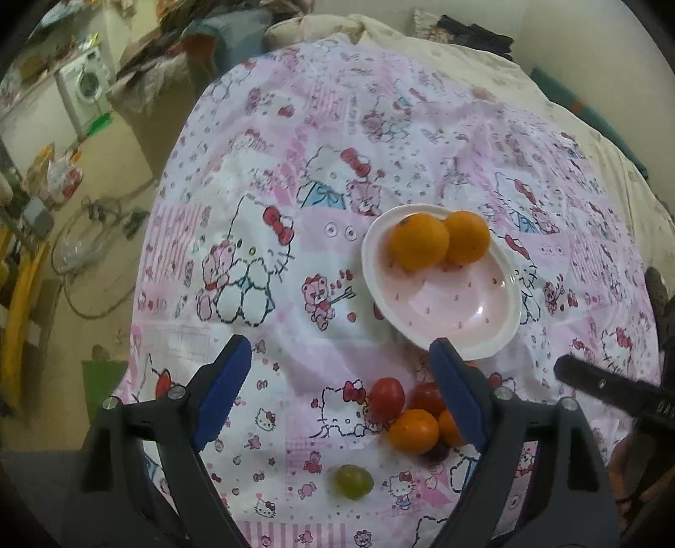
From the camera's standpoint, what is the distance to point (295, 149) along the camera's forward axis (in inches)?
13.37

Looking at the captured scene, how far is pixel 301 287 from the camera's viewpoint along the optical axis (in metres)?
0.241

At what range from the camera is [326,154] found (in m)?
0.344

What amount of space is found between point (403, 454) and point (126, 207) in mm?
1316

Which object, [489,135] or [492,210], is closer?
[492,210]

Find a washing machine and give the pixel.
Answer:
[87,91]

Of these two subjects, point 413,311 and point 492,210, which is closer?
point 413,311

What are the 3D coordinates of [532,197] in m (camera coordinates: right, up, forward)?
(0.355, 0.135, 0.368)

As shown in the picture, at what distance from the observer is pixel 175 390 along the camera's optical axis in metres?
0.067

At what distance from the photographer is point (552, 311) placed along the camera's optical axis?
0.279 meters

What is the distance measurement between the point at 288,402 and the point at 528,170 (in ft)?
1.873

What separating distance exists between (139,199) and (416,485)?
132.0 cm

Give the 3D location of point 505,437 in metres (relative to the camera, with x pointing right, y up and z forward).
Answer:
(0.045, -0.045, 0.049)

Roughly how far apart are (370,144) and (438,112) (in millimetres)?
200

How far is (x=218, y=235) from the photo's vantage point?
0.827 ft

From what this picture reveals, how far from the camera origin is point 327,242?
270 millimetres

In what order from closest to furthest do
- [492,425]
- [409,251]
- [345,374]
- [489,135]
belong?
[492,425], [345,374], [409,251], [489,135]

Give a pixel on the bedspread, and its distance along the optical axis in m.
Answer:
[295, 148], 0.343 m

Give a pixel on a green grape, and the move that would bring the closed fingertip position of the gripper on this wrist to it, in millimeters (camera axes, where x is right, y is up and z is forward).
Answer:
(353,482), offset (11, -127, 20)

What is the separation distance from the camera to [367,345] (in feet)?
0.748
